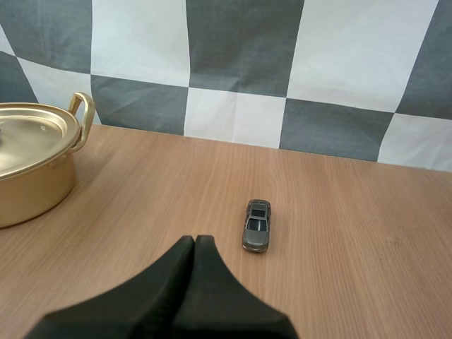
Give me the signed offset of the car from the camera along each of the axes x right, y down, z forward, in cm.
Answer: 2.9, 6.0, 27.0
